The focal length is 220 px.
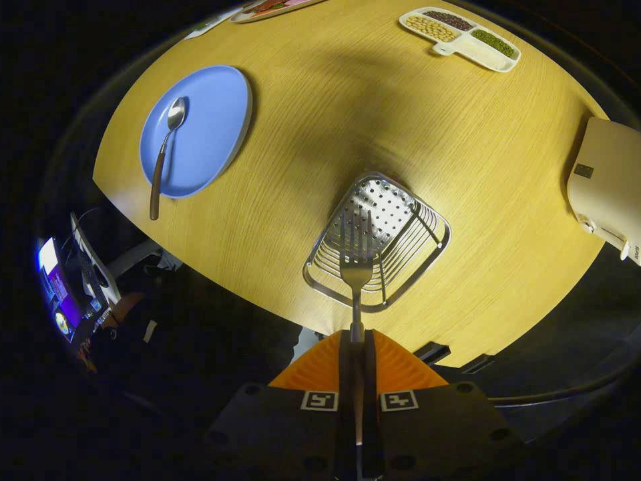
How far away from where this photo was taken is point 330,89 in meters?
0.18

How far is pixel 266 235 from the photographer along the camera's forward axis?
0.865 ft

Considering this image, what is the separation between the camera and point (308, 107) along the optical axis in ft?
0.63

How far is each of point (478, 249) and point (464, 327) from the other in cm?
15.6

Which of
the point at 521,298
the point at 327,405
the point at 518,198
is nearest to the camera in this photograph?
the point at 327,405

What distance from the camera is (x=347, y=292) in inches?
10.69

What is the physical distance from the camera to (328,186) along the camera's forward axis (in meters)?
0.22

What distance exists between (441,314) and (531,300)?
0.18 meters

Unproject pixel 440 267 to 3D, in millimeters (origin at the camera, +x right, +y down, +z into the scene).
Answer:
(142, 37, 232)

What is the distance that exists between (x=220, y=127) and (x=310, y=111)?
112mm

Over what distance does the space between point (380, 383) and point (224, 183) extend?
273 millimetres

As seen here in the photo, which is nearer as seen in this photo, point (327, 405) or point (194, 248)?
point (327, 405)

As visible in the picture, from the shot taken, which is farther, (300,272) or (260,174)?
(300,272)

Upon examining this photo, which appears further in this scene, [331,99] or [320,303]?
[320,303]

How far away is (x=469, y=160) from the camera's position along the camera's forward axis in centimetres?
17.6

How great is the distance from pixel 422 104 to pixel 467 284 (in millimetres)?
256

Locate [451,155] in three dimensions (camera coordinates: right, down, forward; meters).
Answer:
(0.129, -0.103, 0.180)

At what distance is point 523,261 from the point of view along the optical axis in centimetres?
20.0

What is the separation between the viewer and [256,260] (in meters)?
0.28

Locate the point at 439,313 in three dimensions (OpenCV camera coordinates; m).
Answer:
(0.164, 0.119, 0.259)

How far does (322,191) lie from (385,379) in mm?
202

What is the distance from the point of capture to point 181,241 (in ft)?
1.00

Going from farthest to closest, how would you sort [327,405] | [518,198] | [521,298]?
[521,298], [518,198], [327,405]
